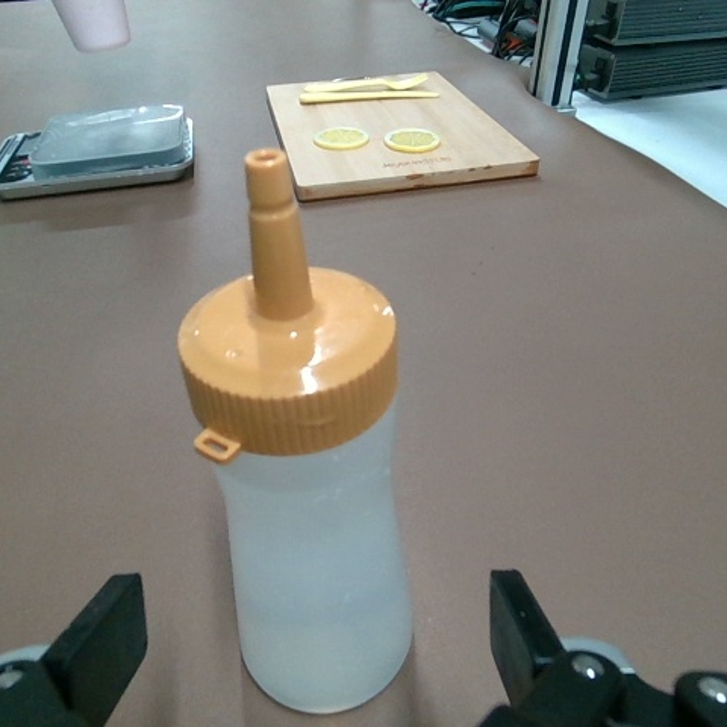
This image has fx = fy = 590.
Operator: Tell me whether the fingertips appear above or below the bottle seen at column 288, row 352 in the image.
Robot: The fingertips appear below the bottle seen at column 288, row 352 in the image.
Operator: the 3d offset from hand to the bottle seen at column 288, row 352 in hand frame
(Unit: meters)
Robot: The fingertips need to go 0.005 metres left, 0.066 metres up and 0.027 metres back.
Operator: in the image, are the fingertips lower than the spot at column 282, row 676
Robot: No.
